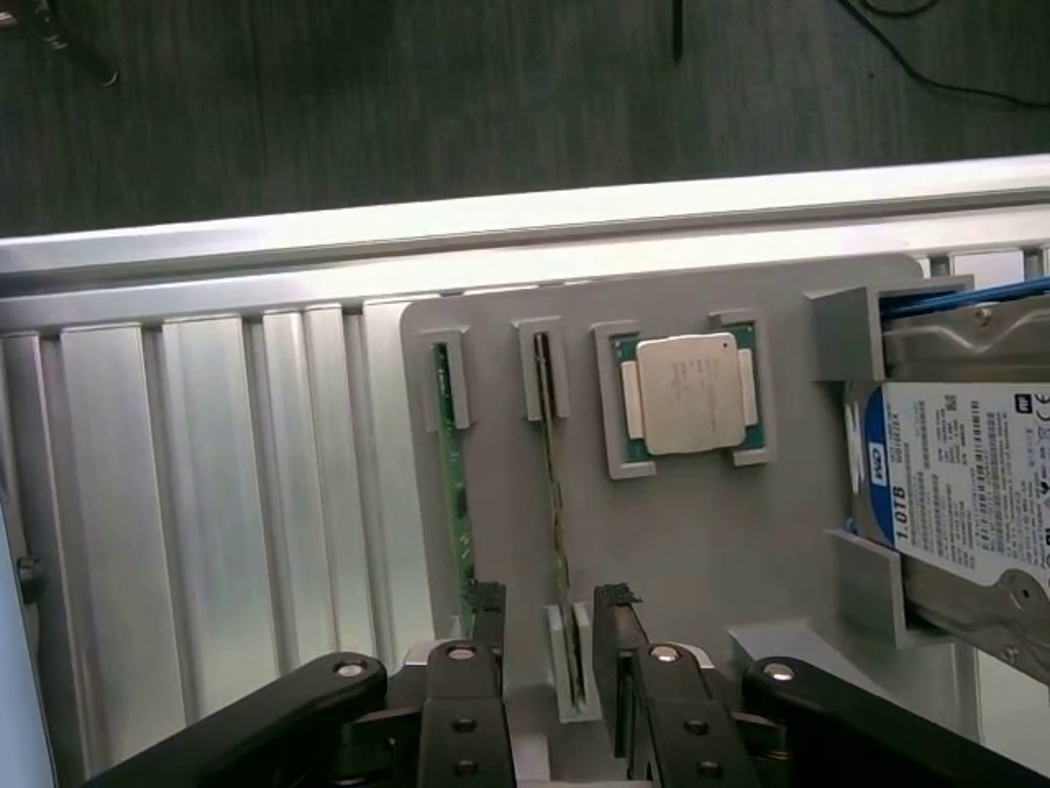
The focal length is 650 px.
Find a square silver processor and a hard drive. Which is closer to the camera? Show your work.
Square silver processor: pixel (691, 384), depth ≈ 23.9 cm
Hard drive: pixel (949, 439), depth ≈ 19.2 cm
Comparison: 19.2 < 23.9
Closer: hard drive
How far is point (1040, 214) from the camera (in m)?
0.266
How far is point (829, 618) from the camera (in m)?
0.258
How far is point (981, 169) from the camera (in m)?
0.263
